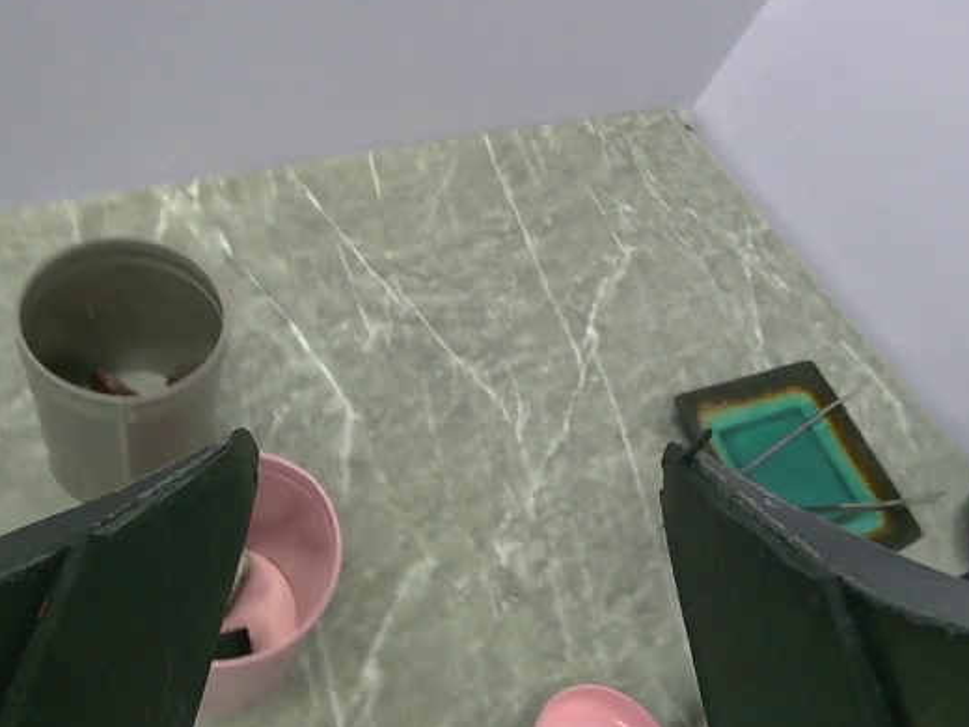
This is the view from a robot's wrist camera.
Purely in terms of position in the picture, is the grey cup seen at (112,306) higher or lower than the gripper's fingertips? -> higher
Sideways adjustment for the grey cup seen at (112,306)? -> 23.0 centimetres to the left
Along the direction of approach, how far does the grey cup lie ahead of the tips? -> 23.3 centimetres
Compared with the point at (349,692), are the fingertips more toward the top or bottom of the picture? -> top
